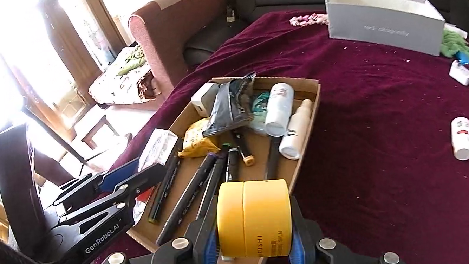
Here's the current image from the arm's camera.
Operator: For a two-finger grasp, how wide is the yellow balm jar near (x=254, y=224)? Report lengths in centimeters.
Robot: That'd be about 3.4 cm.
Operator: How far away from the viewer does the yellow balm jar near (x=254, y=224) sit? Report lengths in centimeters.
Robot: About 9.2 cm from the camera.
